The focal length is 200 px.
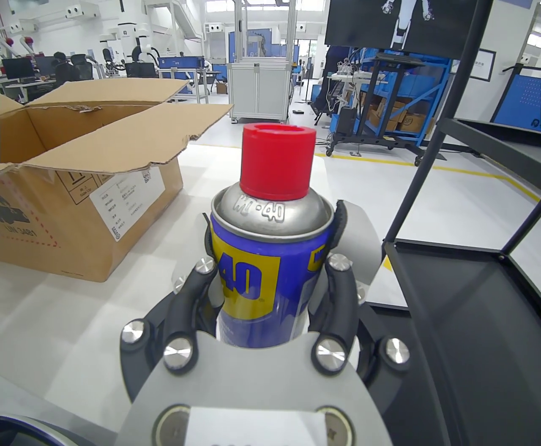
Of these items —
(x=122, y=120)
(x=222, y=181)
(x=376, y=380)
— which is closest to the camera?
(x=376, y=380)

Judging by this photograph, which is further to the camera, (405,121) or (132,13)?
(132,13)

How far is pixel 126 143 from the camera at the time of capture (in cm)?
17.5

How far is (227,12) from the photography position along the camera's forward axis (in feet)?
14.44

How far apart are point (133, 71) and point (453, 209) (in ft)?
16.47

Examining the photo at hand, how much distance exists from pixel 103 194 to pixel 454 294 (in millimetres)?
714

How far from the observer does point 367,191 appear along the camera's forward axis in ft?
5.61

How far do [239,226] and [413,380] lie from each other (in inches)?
35.06

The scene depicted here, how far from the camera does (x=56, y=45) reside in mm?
3937

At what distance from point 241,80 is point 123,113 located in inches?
133.47

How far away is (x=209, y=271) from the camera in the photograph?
0.09 meters

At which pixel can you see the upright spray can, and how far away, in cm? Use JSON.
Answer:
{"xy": [271, 203], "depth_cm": 8.9}

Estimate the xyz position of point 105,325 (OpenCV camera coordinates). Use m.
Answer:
(-0.168, 0.116, 0.203)

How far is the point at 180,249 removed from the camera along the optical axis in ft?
0.95

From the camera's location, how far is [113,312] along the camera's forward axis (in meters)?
0.21

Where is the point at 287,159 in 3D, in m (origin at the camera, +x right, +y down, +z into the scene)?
(0.009, -0.023, 0.083)

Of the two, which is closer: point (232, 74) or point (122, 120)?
point (122, 120)

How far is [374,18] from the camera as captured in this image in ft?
6.30
